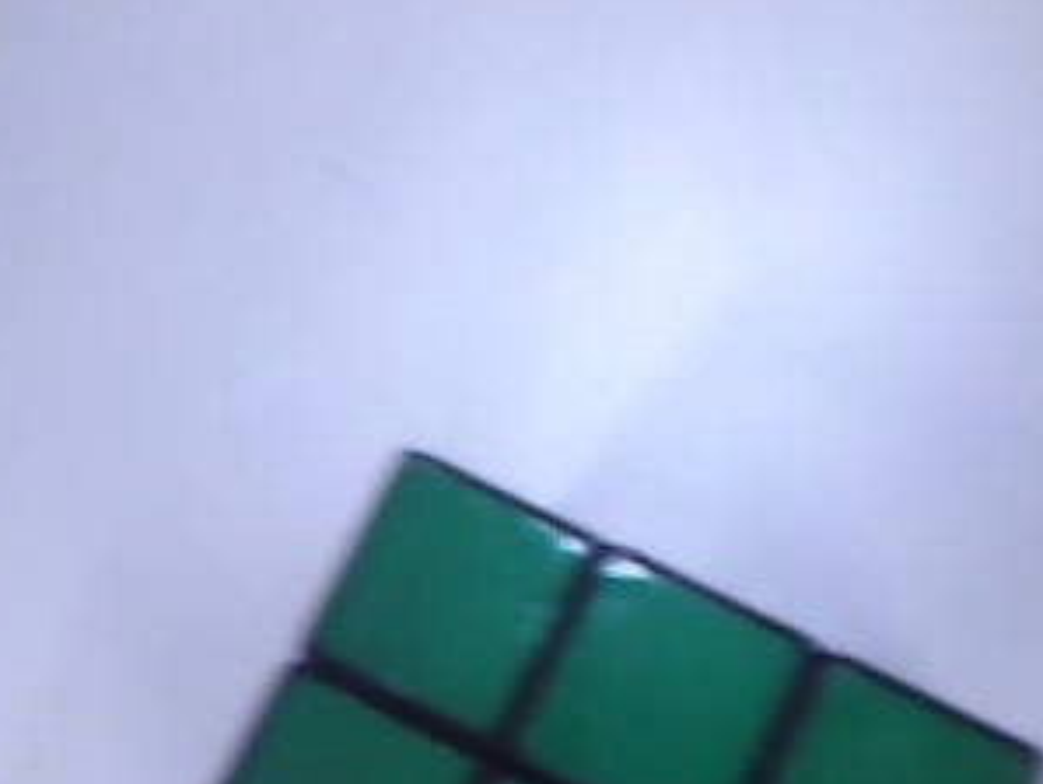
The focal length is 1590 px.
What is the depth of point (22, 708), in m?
0.19
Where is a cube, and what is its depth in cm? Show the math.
Pixel: (652, 712)
Edge pixels: (563, 655), (759, 747)
Span in the image = √((759 − 563)² + (747 − 655)²) = 217 px
True span ≈ 1.7 cm
Depth = focal length × true span / span in the image = 1590 × 1.7 / 217 = 12.5 cm
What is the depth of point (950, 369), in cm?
18.7
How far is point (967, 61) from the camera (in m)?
0.20
